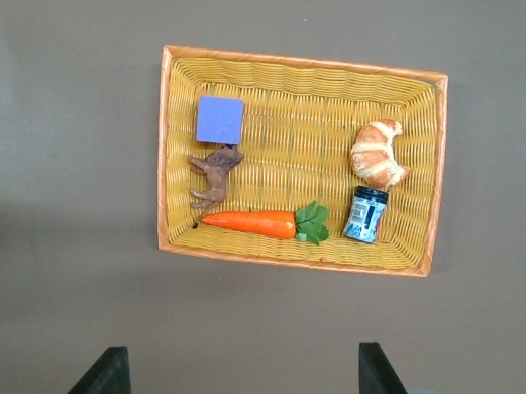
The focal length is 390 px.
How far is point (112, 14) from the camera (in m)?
0.582
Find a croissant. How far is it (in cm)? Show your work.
Pixel: (376, 166)
Edge pixels: (372, 123), (385, 187)
Size in pixels = √((385 - 372)² + (187 - 123)²) = 65 px
Actual size ≈ 9.4 cm
Distance from the camera = focal length × actual size / size in pixels = 390 × 9.4 / 65 = 56.4 cm
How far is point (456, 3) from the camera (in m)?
0.577
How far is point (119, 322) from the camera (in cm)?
62.6
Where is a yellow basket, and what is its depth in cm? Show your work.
Pixel: (308, 107)
Edge pixels: (158, 149), (442, 175)
Size in pixels = √((442 - 158)² + (175 - 149)²) = 285 px
Actual size ≈ 39.4 cm
Distance from the camera = focal length × actual size / size in pixels = 390 × 39.4 / 285 = 53.9 cm
